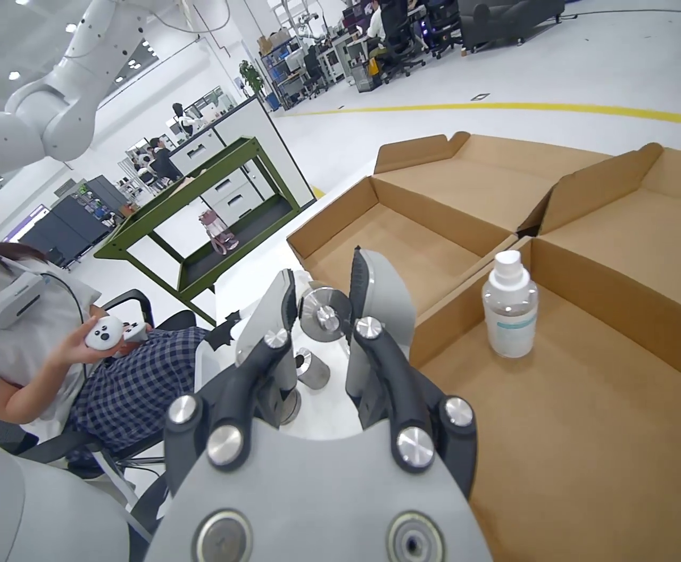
the spot at pixel (x=85, y=290) depth value = 0.68 m
the spot at pixel (x=65, y=256) depth value = 4.23 m
the spot at pixel (x=425, y=370) depth value = 0.28 m
the spot at pixel (x=81, y=176) depth value = 4.72 m
the spot at pixel (x=302, y=105) depth value = 5.14 m
